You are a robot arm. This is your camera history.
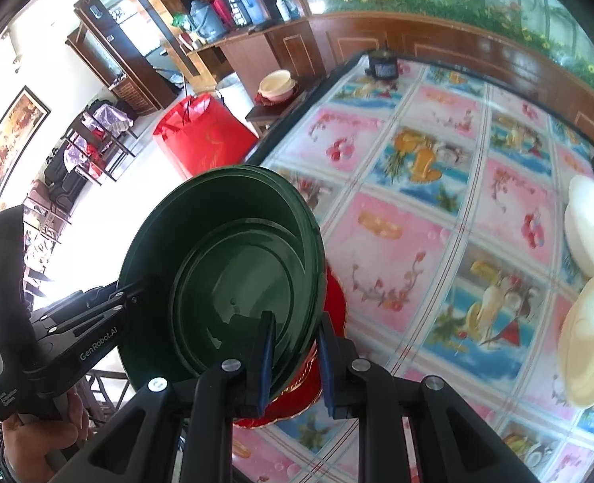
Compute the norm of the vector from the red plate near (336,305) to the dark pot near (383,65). roughly 44.2 cm
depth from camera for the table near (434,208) roughly 25.2 cm
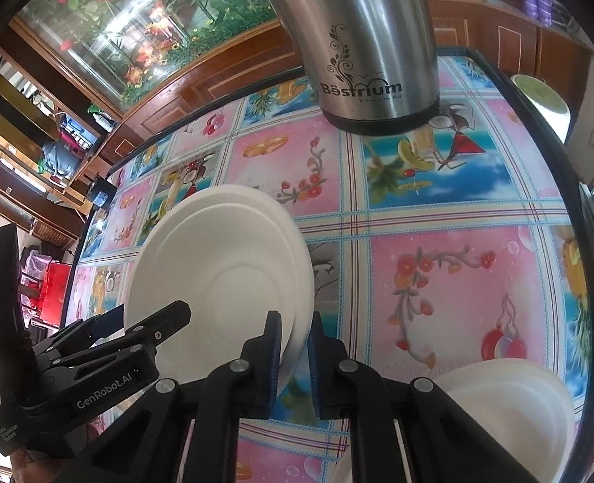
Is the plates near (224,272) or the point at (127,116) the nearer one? the plates near (224,272)
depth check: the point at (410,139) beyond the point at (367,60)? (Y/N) Y
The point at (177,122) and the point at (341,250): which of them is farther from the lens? the point at (177,122)
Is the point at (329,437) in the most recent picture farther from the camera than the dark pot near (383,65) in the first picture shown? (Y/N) N
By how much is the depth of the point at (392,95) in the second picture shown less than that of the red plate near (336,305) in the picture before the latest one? 4.3 cm
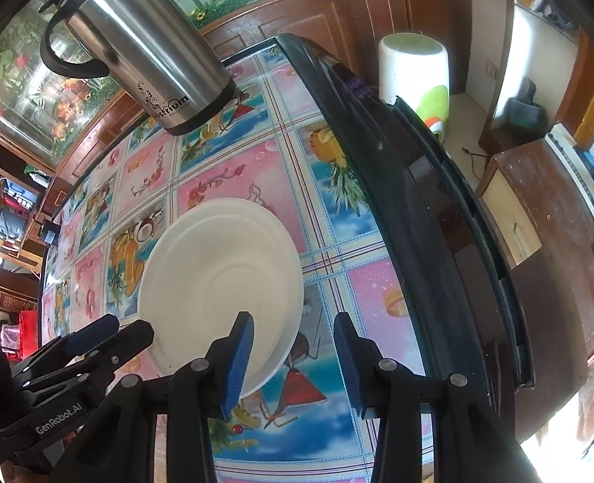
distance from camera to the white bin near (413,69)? roughly 63.5 cm
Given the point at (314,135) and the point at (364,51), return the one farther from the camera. the point at (364,51)
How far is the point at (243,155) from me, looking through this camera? roughly 23.4 cm
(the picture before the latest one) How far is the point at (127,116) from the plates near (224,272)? roughly 134.9 cm
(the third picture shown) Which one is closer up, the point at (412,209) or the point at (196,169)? the point at (412,209)
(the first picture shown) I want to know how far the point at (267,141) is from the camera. roughly 38.9 cm
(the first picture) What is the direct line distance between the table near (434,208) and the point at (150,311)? roughly 30.6 cm
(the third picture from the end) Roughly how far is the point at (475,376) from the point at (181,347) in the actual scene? roughly 27.3 cm
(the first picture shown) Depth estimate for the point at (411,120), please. roughly 32.1 cm
